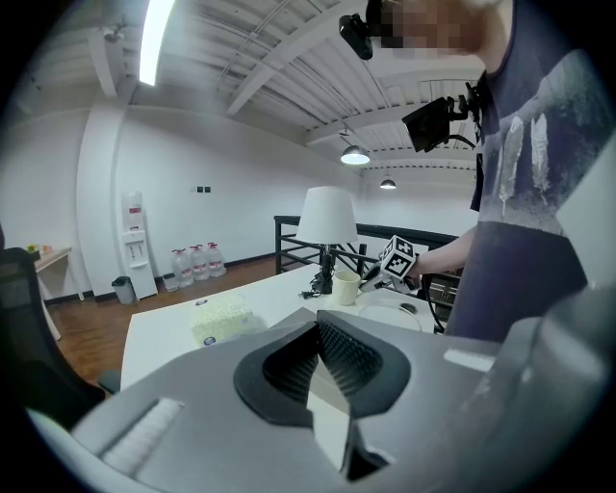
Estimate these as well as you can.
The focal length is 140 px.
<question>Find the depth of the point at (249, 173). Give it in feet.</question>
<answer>7 feet</answer>
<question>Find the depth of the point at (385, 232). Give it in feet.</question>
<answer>3 feet</answer>
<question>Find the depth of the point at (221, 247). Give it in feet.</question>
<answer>7 feet</answer>
